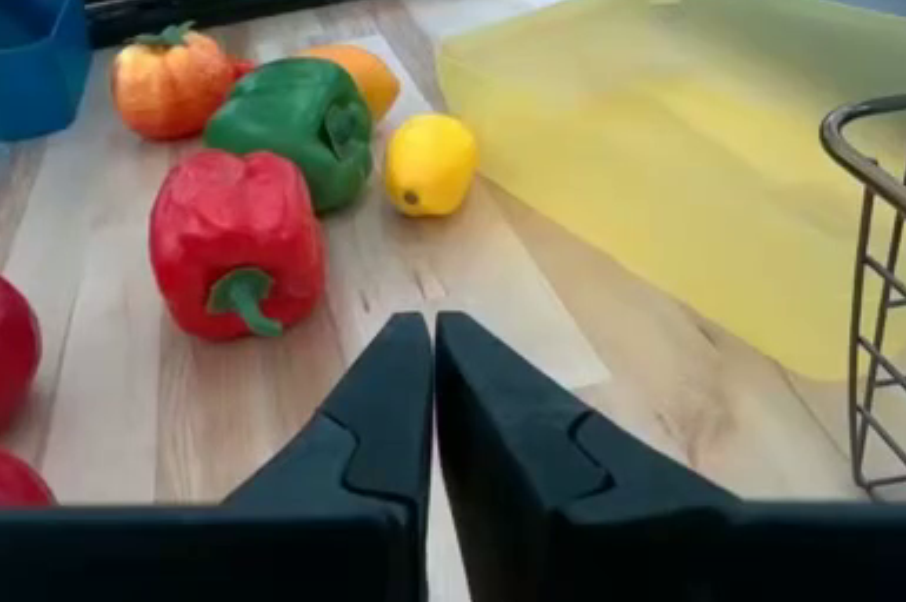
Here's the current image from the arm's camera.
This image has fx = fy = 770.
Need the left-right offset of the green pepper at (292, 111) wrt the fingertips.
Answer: Left: 4.4 cm.
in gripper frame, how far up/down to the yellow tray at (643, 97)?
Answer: Down: 4.0 cm.
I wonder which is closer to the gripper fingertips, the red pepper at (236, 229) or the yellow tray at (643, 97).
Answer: The red pepper.
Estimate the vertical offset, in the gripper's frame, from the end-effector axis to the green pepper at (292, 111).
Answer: Down: 2.7 cm.
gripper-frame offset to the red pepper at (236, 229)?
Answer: Left: 5.9 cm; down: 5.2 cm; forward: 18.2 cm.
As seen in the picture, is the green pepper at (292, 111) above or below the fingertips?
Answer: Above.
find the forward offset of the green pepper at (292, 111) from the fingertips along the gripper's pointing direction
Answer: Approximately 27.6 cm.
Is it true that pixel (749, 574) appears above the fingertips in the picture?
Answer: No.
